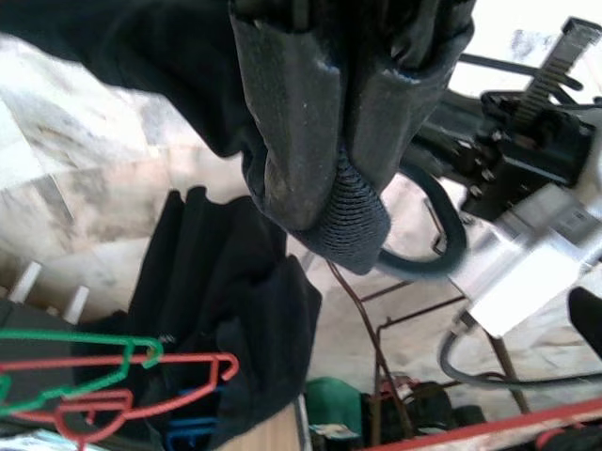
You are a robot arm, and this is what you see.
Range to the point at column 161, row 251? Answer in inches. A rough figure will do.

34 in.

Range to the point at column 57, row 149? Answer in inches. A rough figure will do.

39 in.

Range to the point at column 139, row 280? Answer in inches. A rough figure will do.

33 in.

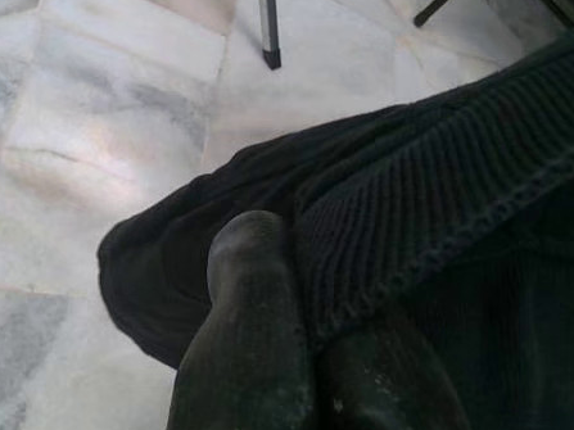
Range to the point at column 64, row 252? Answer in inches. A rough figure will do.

25 in.

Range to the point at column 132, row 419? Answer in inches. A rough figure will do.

23 in.

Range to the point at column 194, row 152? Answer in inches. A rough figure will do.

30 in.

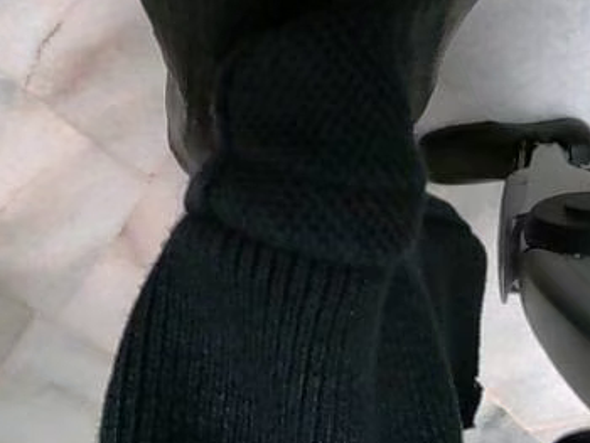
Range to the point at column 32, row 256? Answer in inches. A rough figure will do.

33 in.

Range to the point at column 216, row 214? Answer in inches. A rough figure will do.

3 in.

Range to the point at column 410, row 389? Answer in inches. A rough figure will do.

3 in.

